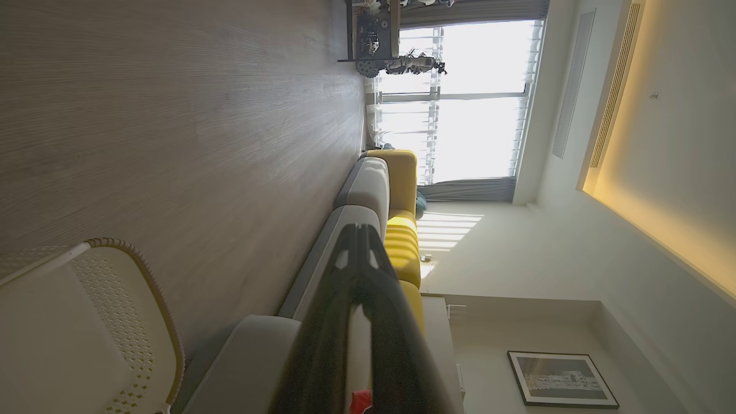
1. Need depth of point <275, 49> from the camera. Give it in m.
Along the camera's viewing axis, point <275, 49> is 1.05 m out.
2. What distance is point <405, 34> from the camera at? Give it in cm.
The camera sees point <405, 34> at a depth of 333 cm.
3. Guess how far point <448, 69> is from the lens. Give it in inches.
Along the camera's viewing axis, point <448, 69> is 137 in out.
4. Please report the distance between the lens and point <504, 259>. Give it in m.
The range from the camera to point <504, 259> is 2.78 m.
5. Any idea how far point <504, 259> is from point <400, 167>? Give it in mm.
The distance separating point <504, 259> and point <400, 167> is roughly 1399 mm.
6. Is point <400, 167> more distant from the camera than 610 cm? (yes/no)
No
